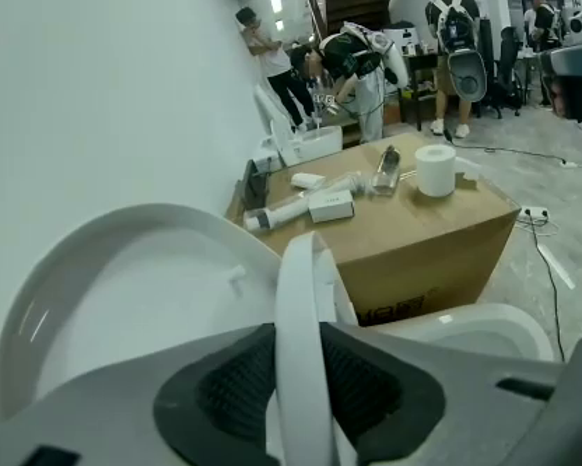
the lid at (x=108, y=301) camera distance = 12.6 centimetres
